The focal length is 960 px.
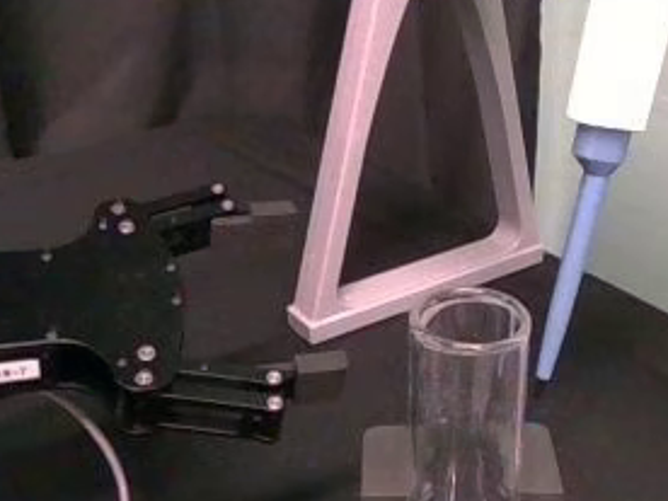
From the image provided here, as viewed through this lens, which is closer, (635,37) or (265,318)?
(635,37)

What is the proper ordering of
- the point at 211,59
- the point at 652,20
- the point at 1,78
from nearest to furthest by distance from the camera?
the point at 652,20 → the point at 1,78 → the point at 211,59

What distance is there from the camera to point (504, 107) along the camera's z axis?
1.740 ft

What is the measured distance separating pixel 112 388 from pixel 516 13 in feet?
2.196

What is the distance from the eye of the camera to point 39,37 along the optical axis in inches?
28.85

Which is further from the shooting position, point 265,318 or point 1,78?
point 1,78

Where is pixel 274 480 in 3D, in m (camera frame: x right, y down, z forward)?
(-0.025, 0.099, 0.429)

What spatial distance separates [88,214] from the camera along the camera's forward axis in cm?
66.7

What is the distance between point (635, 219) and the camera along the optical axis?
3.064ft

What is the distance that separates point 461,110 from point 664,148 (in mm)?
199

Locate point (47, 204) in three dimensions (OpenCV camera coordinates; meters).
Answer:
(-0.200, -0.034, 0.679)

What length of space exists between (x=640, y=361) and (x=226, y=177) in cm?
34.2

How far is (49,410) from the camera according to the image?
1.540 ft

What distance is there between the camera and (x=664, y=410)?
1.517 ft

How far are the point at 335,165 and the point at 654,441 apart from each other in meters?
0.204

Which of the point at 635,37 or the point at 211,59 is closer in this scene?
the point at 635,37

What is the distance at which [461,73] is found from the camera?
917mm

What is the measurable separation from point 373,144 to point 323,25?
0.144 meters

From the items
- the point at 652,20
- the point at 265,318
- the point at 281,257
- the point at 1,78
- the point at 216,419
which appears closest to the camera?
the point at 652,20

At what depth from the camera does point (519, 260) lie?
23.34 inches

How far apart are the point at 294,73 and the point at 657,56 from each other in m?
0.565

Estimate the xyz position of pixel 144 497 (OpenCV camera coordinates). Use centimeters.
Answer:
(-8.0, 10.3, 41.8)

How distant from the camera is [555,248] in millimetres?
1010
